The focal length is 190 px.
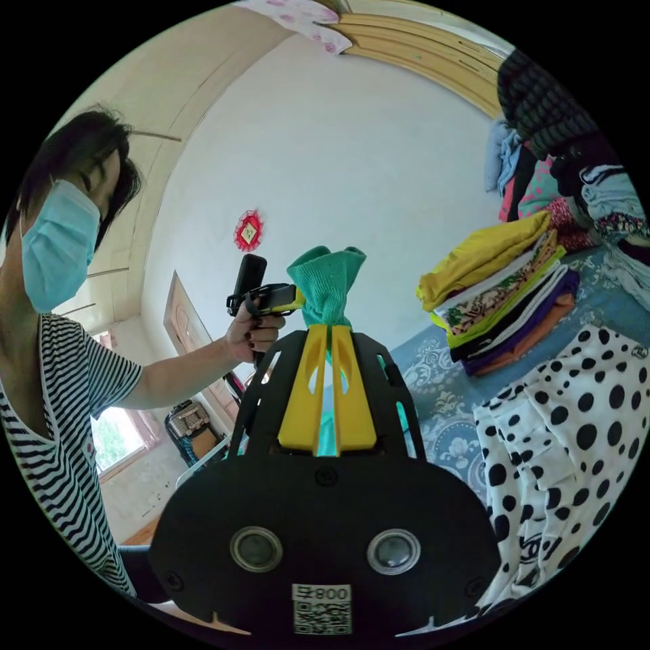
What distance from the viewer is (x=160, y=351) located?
289.3 cm

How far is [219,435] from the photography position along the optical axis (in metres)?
2.710

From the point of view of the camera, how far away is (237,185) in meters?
1.194

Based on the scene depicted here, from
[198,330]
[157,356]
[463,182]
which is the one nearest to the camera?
[463,182]

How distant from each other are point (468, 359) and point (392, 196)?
925 millimetres

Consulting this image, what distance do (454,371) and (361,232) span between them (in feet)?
2.820

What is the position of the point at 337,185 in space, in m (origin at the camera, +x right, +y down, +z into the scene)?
(0.058, -0.865, 0.942)

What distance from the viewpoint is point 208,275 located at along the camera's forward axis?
162.7cm

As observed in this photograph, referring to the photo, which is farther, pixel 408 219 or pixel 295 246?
pixel 295 246

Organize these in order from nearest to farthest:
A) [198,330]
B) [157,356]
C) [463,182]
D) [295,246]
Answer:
[463,182]
[295,246]
[198,330]
[157,356]

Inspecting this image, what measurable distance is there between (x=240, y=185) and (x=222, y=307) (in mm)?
1091

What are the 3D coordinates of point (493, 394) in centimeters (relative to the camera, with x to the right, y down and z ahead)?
(35.2, 13.4, 29.7)

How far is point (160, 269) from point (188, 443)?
2712mm

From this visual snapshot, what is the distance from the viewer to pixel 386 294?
1033 mm

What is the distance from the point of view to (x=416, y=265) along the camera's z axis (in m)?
0.923

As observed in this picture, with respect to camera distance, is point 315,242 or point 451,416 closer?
point 451,416

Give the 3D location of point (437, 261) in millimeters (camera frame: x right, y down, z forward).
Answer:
(575, -364, 870)

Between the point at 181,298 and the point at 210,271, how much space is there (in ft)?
3.070

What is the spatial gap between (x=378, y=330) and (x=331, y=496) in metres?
1.111

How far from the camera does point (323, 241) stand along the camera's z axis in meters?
1.088

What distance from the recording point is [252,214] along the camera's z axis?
1.228m

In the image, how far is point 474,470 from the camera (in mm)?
198

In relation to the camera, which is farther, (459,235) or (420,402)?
(459,235)
